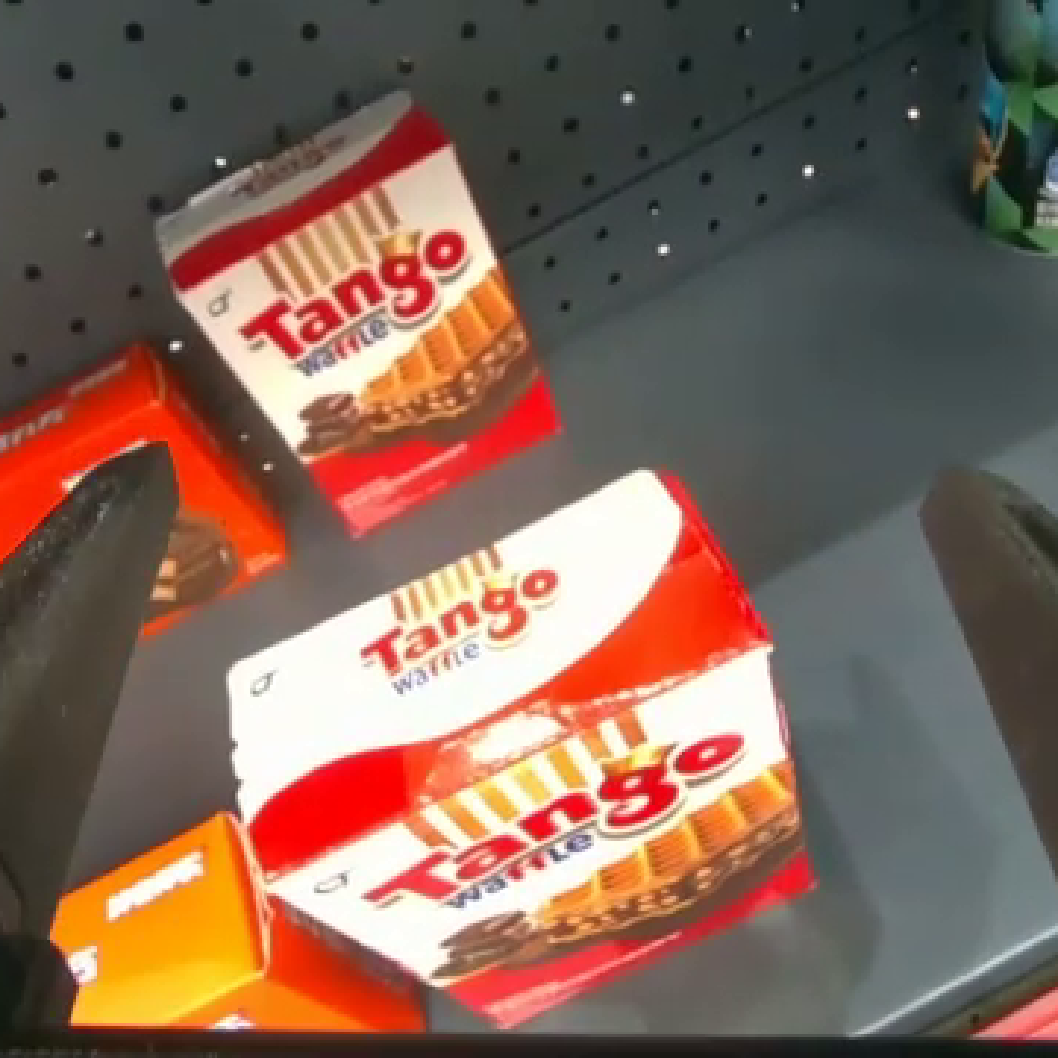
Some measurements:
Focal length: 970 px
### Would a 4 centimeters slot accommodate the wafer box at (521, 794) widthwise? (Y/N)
N

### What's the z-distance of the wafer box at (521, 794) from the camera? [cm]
17.6

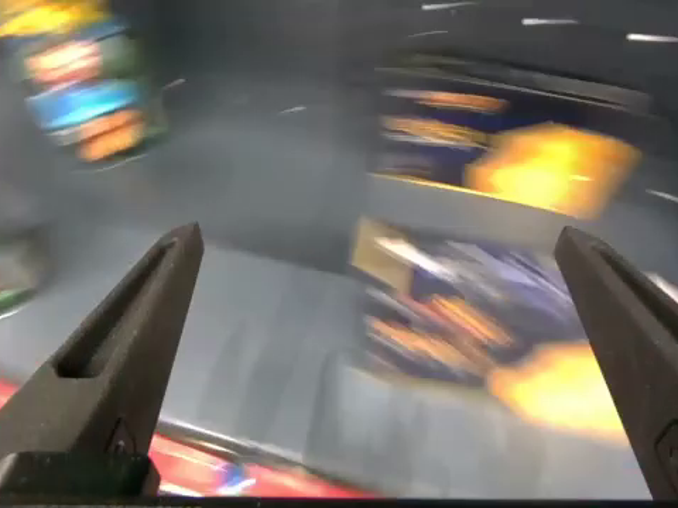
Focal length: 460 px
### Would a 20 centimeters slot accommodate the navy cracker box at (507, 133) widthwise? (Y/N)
Y

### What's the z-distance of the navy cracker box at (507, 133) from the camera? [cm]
42.9

